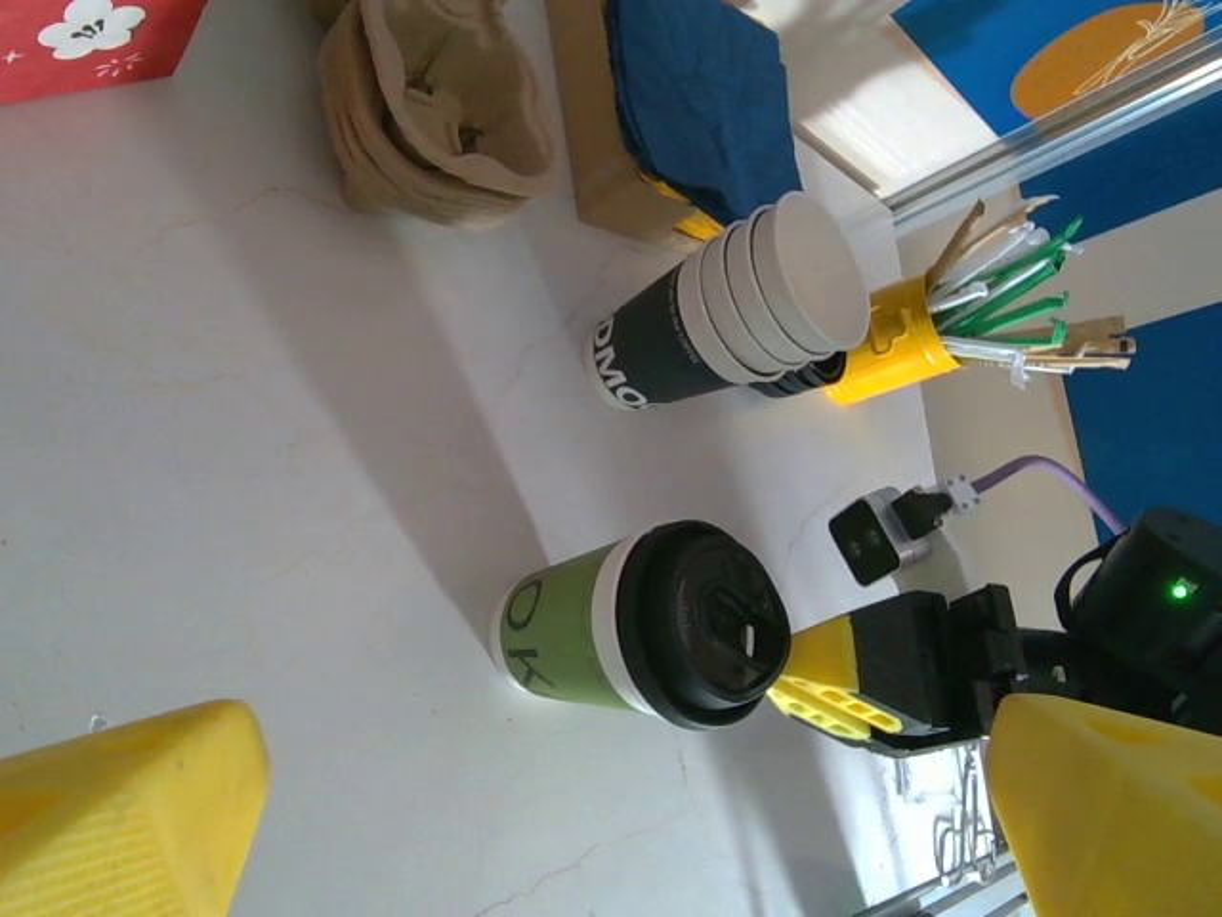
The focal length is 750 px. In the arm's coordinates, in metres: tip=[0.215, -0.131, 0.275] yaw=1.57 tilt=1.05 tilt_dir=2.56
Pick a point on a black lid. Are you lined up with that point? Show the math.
Black lid: pixel (703, 625)
Spot straight below the gripper: (125, 742)
Gap right in the picture: about 0.171 m
Gap up in the picture: about 0.044 m
Picture right, in the arm's axes = (cos(yaw), sin(yaw)) = (cos(1.57), sin(1.57)) = (0.001, 1.000)
Picture up, in the arm's axes = (-sin(yaw), cos(yaw)) = (-1.000, 0.001)
Move = gap right * picture right + gap up * picture up = 0.171 * (0.001, 1.000) + 0.044 * (-1.000, 0.001) = (-0.044, 0.171) m
Goal = tip + move = (0.215, -0.131) + (-0.044, 0.171) = (0.171, 0.040) m
Length of the move = sqrt((-0.044)^2 + 0.171^2) = 0.177 m
Lined up (within 0.02 m)? 0.177 >= 0.02, so no
